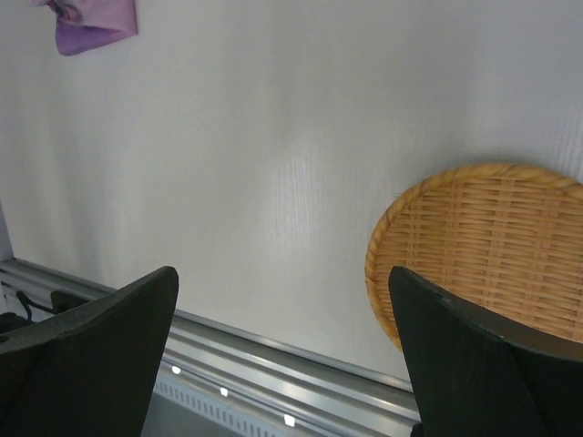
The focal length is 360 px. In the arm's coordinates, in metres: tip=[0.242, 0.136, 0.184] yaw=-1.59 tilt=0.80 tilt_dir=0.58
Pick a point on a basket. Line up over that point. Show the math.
Basket: at (490, 231)
Spot straight below the gripper: (387, 204)
Gap right in the image ≈ 0.076 m
Gap up in the image ≈ -0.010 m
Image right, in the arm's axes = (cos(yaw), sin(yaw)) = (cos(-1.59), sin(-1.59)) = (-0.019, -1.000)
Image up, in the arm's axes = (-sin(yaw), cos(yaw)) = (1.000, -0.019)
Move = gap right × image right + gap up × image up = 0.076 × (-0.019, -1.000) + (-0.010) × (1.000, -0.019) = (-0.011, -0.076) m
Goal = tip + move = (0.242, 0.136) + (-0.011, -0.076) = (0.231, 0.060) m
Distance to move = √((-0.011)² + (-0.076)²) = 0.077 m
Lined up to begin with (within 0.02 m)? 0.077 ≥ 0.02, so no
